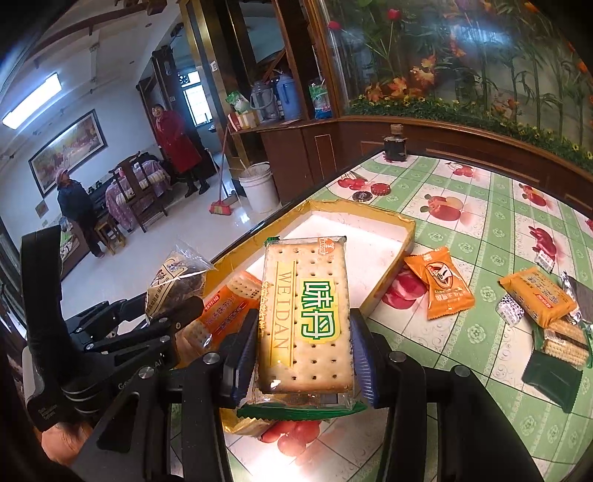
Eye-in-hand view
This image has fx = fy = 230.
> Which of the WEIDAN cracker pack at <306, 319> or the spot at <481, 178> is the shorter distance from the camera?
The WEIDAN cracker pack at <306, 319>
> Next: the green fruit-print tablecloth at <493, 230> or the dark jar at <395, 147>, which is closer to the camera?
The green fruit-print tablecloth
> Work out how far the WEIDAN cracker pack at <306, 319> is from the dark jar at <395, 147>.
0.533 m
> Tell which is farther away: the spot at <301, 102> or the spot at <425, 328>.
The spot at <301, 102>
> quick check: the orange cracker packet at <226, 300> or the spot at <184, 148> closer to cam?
The orange cracker packet at <226, 300>
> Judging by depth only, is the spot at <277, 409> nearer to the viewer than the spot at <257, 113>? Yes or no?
Yes
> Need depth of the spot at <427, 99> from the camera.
0.854 m
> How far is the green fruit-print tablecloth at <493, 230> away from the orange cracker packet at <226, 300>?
0.400 m
